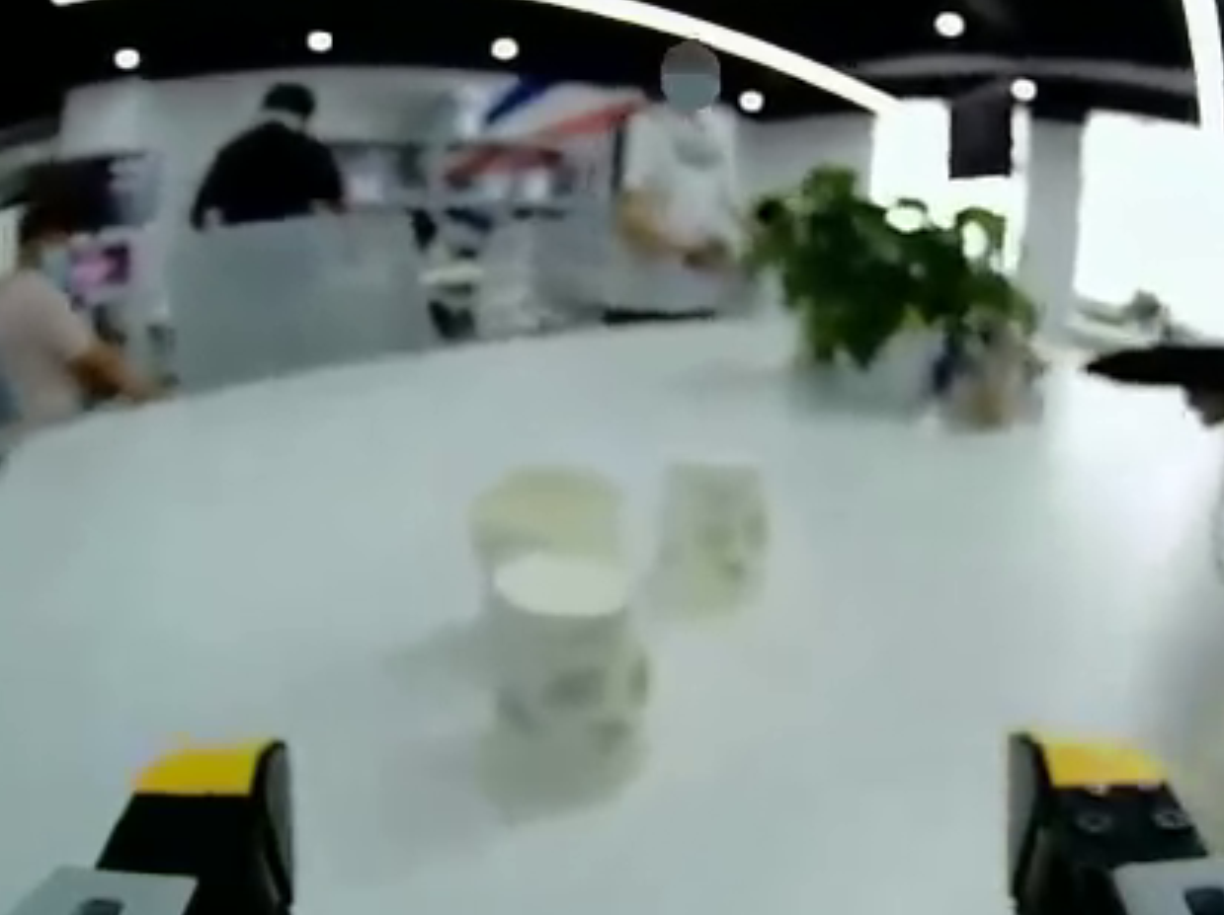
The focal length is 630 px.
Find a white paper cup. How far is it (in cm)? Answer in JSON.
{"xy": [709, 564], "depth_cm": 33.8}
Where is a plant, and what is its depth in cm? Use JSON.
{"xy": [869, 273], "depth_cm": 68.4}
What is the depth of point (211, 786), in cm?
8.1
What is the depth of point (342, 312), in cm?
96.4
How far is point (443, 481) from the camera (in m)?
0.51
